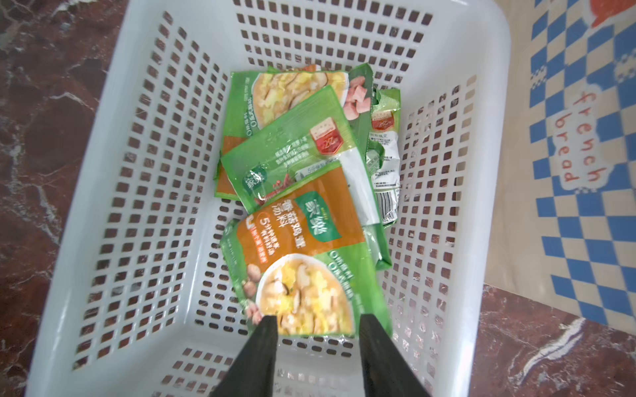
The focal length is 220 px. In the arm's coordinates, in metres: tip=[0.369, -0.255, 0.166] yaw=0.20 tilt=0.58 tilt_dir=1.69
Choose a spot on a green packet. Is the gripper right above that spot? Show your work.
Green packet: pixel (296, 254)
Going straight down, the gripper lands at: (312, 273)
Offset right in the image ≈ -0.013 m
Offset up in the image ≈ 0.014 m
Image right, in the arm's axes = (cos(yaw), sin(yaw)) = (cos(0.20), sin(0.20)) = (0.980, 0.199)
Image up, in the arm's axes = (-sin(yaw), cos(yaw)) = (-0.199, 0.980)
Move = offset right * image right + offset up * image up = -0.013 * (0.980, 0.199) + 0.014 * (-0.199, 0.980) = (-0.016, 0.011) m
New position = tip + move = (0.369, -0.255) + (-0.016, 0.011) = (0.353, -0.244) m
Distance to move = sqrt((-0.016)^2 + 0.011^2) = 0.019 m
Lined up (within 0.02 m)? 0.019 < 0.02, so yes
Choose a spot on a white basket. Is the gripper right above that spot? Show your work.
White basket: pixel (142, 330)
Going straight down, the gripper lands at: (312, 273)
Offset right in the image ≈ -0.147 m
Offset up in the image ≈ -0.046 m
Image right, in the arm's axes = (cos(yaw), sin(yaw)) = (cos(0.20), sin(0.20)) = (0.980, 0.199)
Image up, in the arm's axes = (-sin(yaw), cos(yaw)) = (-0.199, 0.980)
Move = offset right * image right + offset up * image up = -0.147 * (0.980, 0.199) + (-0.046) * (-0.199, 0.980) = (-0.135, -0.074) m
New position = tip + move = (0.369, -0.255) + (-0.135, -0.074) = (0.234, -0.329) m
Distance to move = sqrt((-0.135)^2 + (-0.074)^2) = 0.154 m
Lined up (within 0.02 m)? 0.154 >= 0.02, so no
